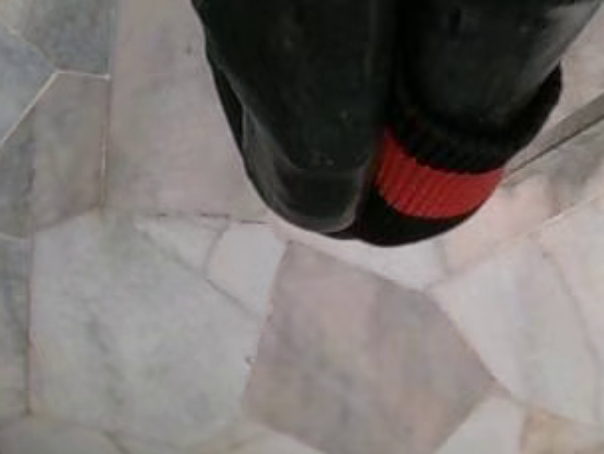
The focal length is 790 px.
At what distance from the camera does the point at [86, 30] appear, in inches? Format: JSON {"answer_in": 29.1}
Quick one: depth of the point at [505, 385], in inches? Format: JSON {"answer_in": 34.3}
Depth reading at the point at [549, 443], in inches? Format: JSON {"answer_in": 35.5}
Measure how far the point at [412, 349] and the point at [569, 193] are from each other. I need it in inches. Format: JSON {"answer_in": 9.3}
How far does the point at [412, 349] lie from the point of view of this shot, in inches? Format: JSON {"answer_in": 34.0}
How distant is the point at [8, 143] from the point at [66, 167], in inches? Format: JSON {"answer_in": 2.3}
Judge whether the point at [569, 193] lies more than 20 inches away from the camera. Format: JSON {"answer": true}
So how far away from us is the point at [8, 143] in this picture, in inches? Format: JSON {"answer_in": 31.4}
